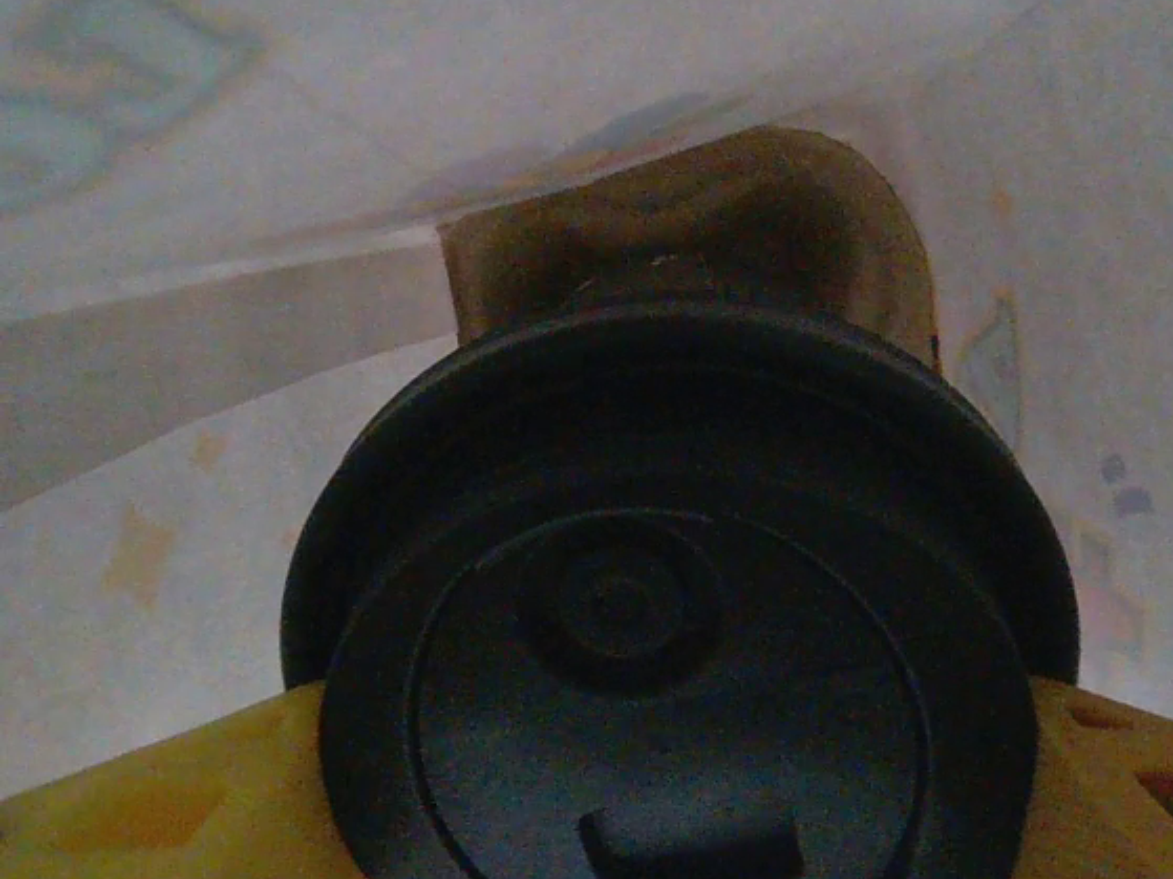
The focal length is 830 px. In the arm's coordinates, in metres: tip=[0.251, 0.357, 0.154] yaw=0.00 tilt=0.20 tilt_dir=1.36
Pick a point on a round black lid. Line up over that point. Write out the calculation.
Round black lid: at (678, 596)
Spot straight below the gripper: (674, 733)
Gap right in the image ≈ 0.000 m
Gap up in the image ≈ 0.023 m
Image right, in the arm's axes = (cos(yaw), sin(yaw)) = (cos(0.00), sin(0.00)) = (1.000, 0.000)
Image up, in the arm's axes = (-sin(yaw), cos(yaw)) = (0.000, 1.000)
Move = gap right × image right + gap up × image up = 0.000 × (1.000, 0.000) + 0.023 × (0.000, 1.000) = (0.000, 0.023) m
Target = tip + move = (0.251, 0.357) + (0.000, 0.023) = (0.251, 0.380) m
Distance to move = √(0.000² + 0.023²) = 0.023 m
Already lined up (within 0.02 m)? 0.023 ≥ 0.02, so no
